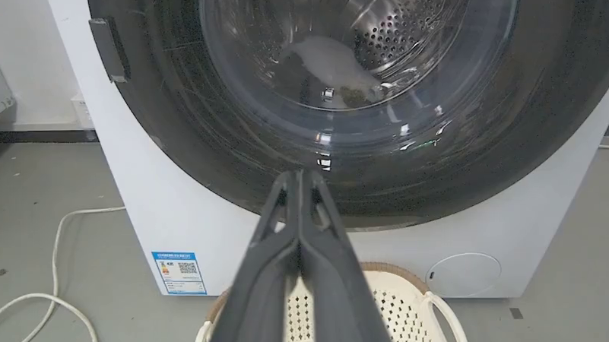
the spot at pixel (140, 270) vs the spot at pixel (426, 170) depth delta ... 0.317 meters.
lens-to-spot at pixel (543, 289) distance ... 0.656 meters.
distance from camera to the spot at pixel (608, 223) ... 0.768 meters.
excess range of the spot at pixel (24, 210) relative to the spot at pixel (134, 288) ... 0.201 meters.
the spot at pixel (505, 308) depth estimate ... 0.631 meters.
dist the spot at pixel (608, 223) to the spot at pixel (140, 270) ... 0.972 meters.
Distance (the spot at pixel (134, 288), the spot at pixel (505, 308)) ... 0.663 meters.
